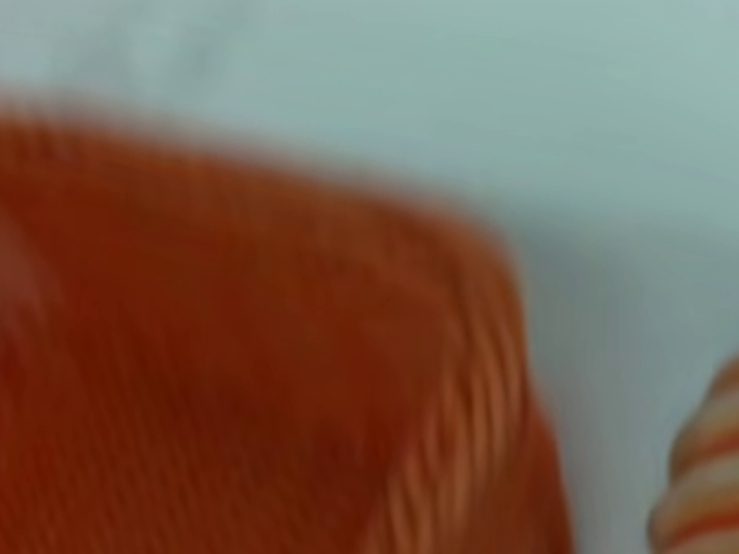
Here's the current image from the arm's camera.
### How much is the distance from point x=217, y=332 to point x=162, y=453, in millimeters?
53

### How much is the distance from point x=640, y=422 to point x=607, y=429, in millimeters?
9

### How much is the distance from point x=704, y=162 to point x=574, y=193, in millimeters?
38

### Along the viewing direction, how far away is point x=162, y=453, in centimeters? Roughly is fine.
40

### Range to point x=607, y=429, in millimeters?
320

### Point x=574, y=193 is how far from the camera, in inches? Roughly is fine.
14

